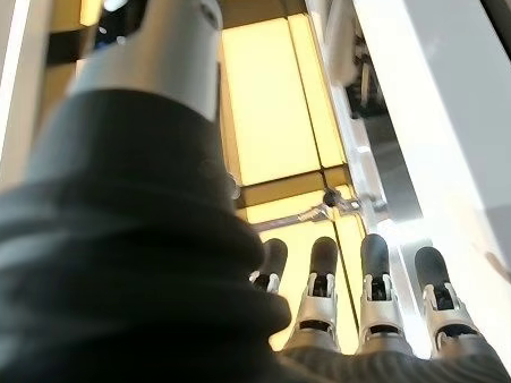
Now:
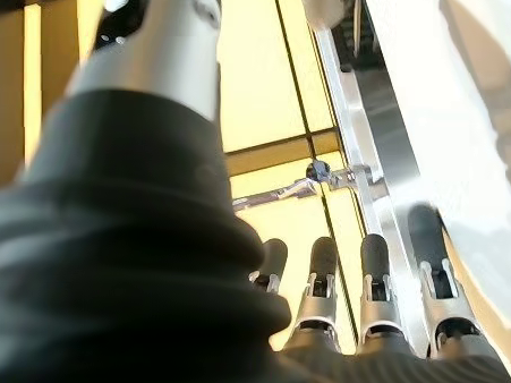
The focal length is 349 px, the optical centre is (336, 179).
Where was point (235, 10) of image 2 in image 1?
[259, 66]
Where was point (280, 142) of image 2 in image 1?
[296, 176]
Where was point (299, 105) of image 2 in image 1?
[315, 146]
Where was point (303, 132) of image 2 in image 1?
[317, 167]
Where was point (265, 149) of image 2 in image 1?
[284, 182]
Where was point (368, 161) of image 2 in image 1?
[373, 190]
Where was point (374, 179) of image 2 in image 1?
[378, 206]
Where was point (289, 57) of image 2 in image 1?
[307, 107]
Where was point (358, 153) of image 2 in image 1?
[365, 183]
